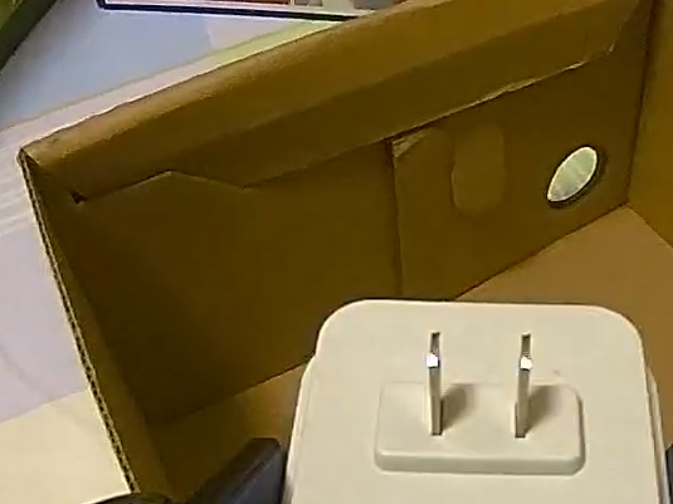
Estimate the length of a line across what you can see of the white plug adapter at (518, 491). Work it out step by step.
Real size ≈ 5.4 cm
Edges: (284, 485), (666, 496)
Apparent size = sqrt((666 - 284)^2 + (496 - 485)^2) = 382 px
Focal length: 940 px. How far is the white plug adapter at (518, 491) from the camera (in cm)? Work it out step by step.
Distance from the camera = focal length * real size / apparent size = 940 * 5.4 / 382 = 13.3 cm
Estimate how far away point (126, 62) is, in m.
0.455
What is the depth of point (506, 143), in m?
0.310
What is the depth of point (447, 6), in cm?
25.9
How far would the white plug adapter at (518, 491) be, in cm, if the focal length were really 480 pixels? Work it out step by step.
Distance from the camera = focal length * real size / apparent size = 480 * 5.4 / 382 = 6.8 cm
